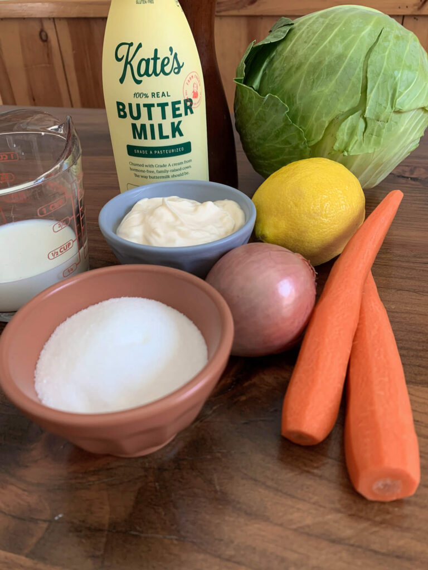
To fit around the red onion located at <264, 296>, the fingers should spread 6.5 cm.
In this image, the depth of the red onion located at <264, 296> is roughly 36.9 cm.
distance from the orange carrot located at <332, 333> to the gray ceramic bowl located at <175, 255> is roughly 10.6 cm
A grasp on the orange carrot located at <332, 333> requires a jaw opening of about 2.6 cm.
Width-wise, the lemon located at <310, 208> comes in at 7.1 cm.
